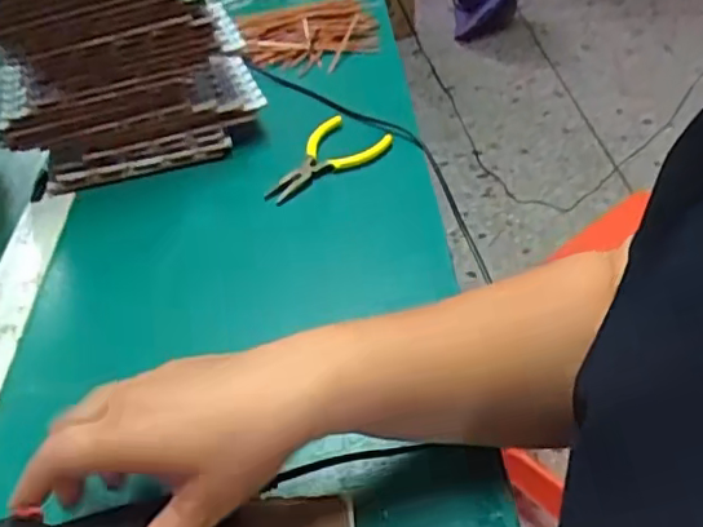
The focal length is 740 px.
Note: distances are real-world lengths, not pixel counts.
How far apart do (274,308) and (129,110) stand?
22.5 cm

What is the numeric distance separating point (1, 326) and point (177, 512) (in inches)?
10.48

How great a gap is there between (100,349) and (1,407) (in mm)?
237

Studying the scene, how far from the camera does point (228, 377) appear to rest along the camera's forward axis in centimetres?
33.5

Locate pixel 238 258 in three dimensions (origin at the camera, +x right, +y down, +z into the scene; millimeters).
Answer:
(-101, -4, 665)

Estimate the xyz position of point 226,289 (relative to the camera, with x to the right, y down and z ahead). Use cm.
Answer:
(-11.6, 2.5, 68.8)

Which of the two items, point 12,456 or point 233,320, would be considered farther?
point 233,320

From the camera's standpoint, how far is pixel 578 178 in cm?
203.0

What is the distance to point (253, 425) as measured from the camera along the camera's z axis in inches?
12.66

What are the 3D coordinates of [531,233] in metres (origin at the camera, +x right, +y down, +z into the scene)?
(0.449, -0.076, 1.846)

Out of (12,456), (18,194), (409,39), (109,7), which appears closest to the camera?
(12,456)

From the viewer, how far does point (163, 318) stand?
69.2 centimetres

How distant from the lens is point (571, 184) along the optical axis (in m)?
2.023

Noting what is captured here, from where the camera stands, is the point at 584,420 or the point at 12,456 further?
the point at 12,456

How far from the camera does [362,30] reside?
832mm

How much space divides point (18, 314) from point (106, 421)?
234 mm

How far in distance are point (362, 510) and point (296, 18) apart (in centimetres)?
62.3

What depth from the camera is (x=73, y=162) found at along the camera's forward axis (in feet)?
2.079

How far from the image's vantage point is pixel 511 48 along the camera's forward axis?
264.0 cm

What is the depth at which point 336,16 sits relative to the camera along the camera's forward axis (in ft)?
2.735

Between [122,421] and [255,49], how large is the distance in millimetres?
567

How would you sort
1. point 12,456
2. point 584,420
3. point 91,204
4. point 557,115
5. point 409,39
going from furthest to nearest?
point 409,39
point 557,115
point 91,204
point 12,456
point 584,420

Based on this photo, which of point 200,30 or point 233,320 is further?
point 233,320
